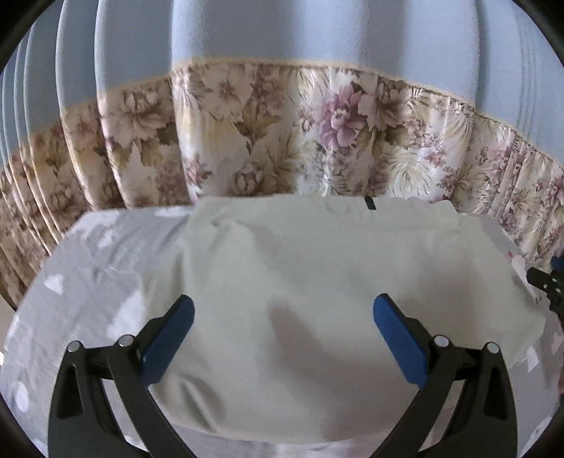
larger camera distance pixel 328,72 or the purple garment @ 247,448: No purple garment visible
depth of the folded cream garment @ 317,299 (inches): 7
depth to pixel 168,111 (inches): 14
measured depth of the grey printed bedsheet @ 106,275 (inches): 9
